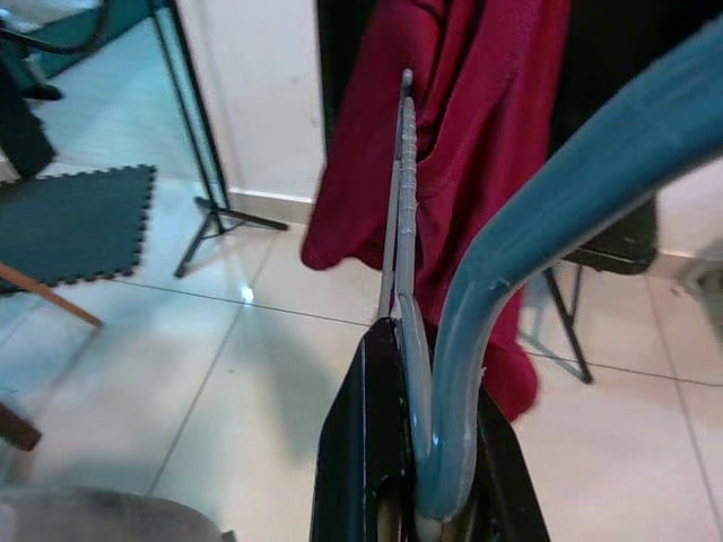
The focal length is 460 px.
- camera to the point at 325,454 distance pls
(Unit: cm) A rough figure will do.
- 7 centimetres.
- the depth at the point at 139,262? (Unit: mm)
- 1283 millimetres.
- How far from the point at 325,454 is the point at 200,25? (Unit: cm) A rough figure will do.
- 112 centimetres.
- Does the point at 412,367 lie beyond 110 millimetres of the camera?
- No.
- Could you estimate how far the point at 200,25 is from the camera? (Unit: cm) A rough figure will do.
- 99 centimetres.
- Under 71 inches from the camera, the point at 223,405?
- Yes.
